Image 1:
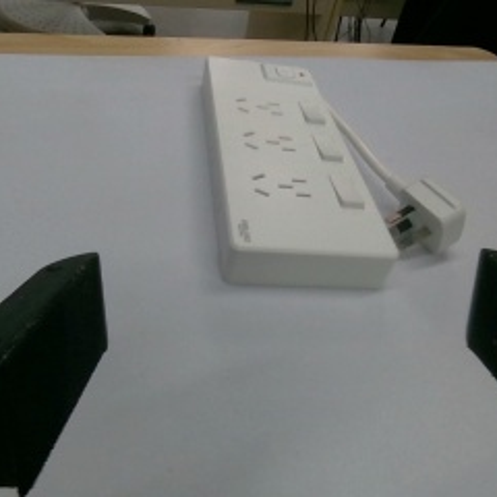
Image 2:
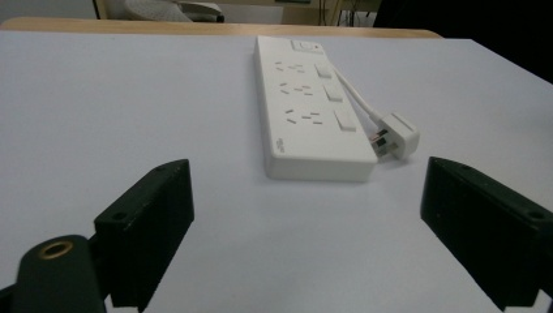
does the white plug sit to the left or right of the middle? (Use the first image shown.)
right
